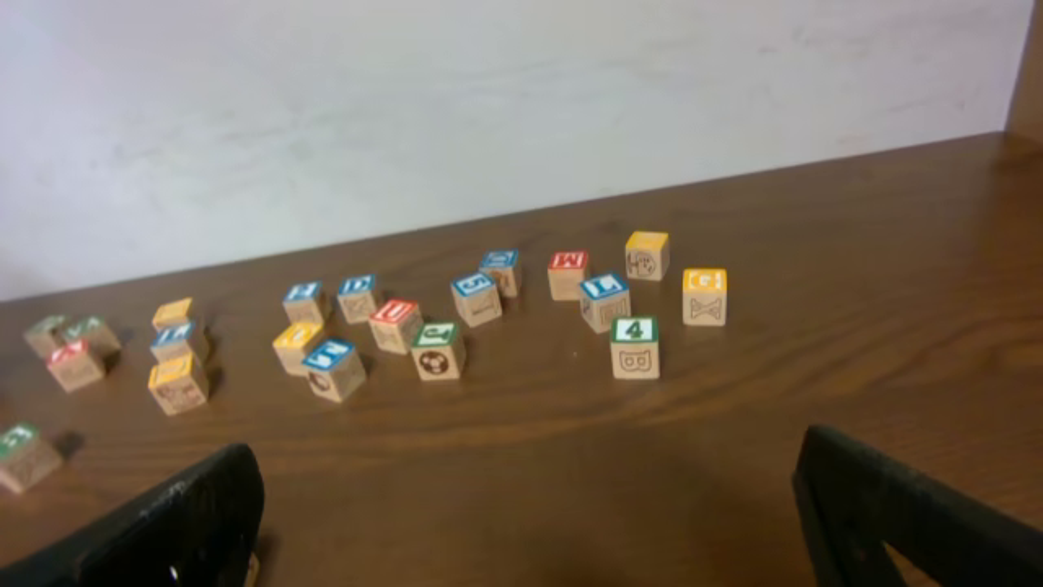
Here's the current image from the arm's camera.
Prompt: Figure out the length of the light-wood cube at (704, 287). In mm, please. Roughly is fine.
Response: roughly 40 millimeters

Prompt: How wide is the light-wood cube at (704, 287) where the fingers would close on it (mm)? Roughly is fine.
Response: roughly 29 millimeters

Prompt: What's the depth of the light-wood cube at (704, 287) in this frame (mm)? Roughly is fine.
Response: roughly 375 millimeters

